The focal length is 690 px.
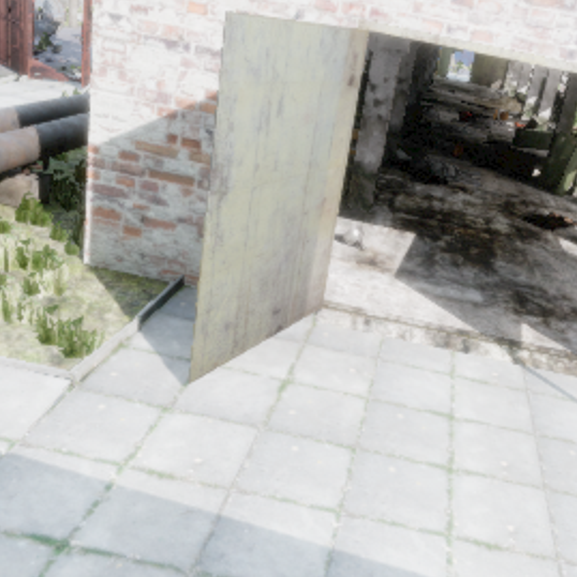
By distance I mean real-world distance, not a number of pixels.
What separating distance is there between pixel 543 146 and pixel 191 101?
70.6 feet

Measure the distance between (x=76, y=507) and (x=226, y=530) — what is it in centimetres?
124

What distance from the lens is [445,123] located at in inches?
1157

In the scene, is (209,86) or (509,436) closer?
(509,436)

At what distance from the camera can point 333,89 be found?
26.8 feet

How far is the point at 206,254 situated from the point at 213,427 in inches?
69.5

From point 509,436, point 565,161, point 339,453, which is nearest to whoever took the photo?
point 339,453

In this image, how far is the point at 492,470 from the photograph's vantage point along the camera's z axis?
276 inches

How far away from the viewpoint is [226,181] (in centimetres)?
704

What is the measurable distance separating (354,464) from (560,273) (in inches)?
308

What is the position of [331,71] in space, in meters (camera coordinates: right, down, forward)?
(0.54, -2.56, 8.00)

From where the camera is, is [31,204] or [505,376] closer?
[505,376]

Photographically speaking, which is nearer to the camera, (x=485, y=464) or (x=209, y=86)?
(x=485, y=464)

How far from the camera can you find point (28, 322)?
28.8ft

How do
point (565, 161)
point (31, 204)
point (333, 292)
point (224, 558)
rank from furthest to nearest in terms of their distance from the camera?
point (565, 161)
point (31, 204)
point (333, 292)
point (224, 558)

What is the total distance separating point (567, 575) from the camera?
5.76m

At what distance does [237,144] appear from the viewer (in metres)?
6.98

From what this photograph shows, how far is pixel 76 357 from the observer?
821 cm

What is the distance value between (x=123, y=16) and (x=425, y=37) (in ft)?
12.8

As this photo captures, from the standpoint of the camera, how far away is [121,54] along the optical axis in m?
9.34

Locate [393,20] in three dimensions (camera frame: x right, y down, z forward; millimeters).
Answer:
(1338, -3357, 8326)

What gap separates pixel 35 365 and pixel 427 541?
4409mm

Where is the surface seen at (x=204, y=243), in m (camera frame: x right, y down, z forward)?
(-0.78, -0.47, 7.10)
